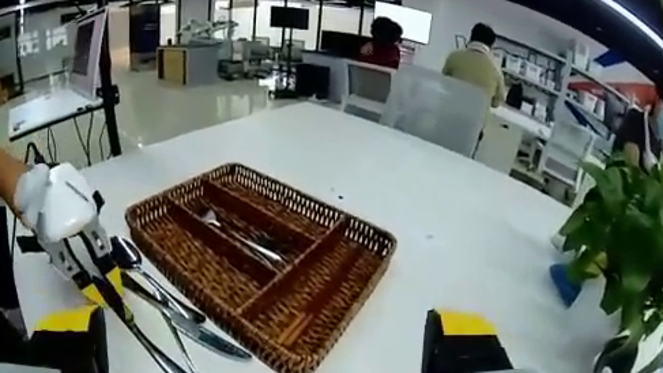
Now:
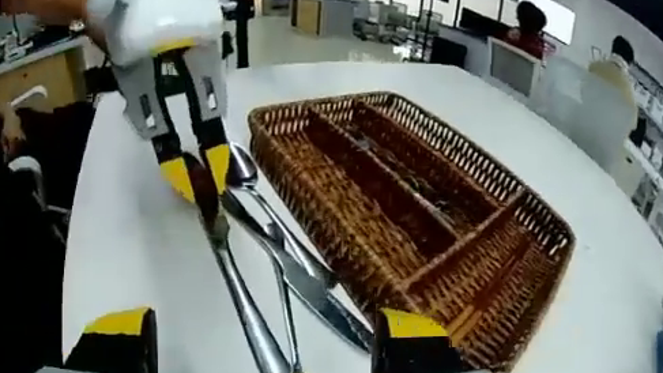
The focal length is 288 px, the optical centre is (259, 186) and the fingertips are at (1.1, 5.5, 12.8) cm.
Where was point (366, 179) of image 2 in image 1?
[216, 243]
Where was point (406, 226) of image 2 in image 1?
[247, 271]
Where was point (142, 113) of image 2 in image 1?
[60, 260]
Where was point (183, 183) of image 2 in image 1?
[96, 297]
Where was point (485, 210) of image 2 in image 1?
[306, 244]
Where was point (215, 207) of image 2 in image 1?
[121, 304]
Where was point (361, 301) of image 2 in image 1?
[222, 326]
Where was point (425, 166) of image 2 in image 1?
[261, 221]
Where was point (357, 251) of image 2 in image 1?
[208, 298]
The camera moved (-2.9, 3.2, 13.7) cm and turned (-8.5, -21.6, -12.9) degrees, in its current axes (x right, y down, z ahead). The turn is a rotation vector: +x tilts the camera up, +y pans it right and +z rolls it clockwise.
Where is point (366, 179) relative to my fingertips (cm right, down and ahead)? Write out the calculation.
Match in image 1: (216, 243)
Lens distortion: too large to triangulate
Depth by eye: about 28.3 cm
Right of the camera: about 11.1 cm
Down from the camera: about -0.8 cm
From the fingertips = (right, down, depth) - fingertips = (11.1, -0.8, 28.3) - (1.1, 5.5, 12.8) = (10.0, -6.3, 15.5) cm
Would the fingertips close on that exact spot? no
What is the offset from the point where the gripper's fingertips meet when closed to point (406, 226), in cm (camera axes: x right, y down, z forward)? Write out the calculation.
Match in image 1: (247, 271)
Lens distortion: too large to triangulate
Depth by eye: about 24.1 cm
Right of the camera: about 13.7 cm
Down from the camera: about 3.7 cm
From the fingertips = (right, down, depth) - fingertips = (13.7, 3.7, 24.1) - (1.1, 5.5, 12.8) = (12.6, -1.8, 11.3) cm
Would the fingertips close on that exact spot? no
